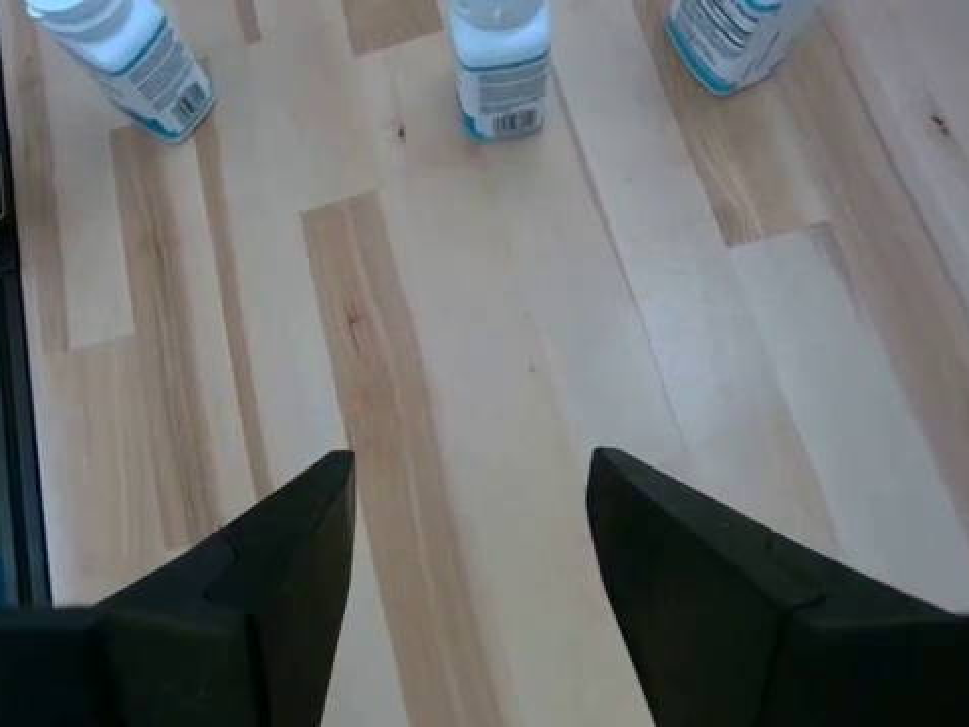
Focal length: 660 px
### Say whether the arm needs to shift left or right to align with the white bottle @ [493, 71].
a: left
b: right
b

### For alignment with the white bottle @ [493, 71], how much vertical motion in the tool frame does the gripper need?
a: 7 centimeters down
b: 7 centimeters up
b

### Tell me whether the jaws would still fall short of the white bottle @ [493, 71] once pushed 37 centimeters along their axis.
a: Yes
b: No
b

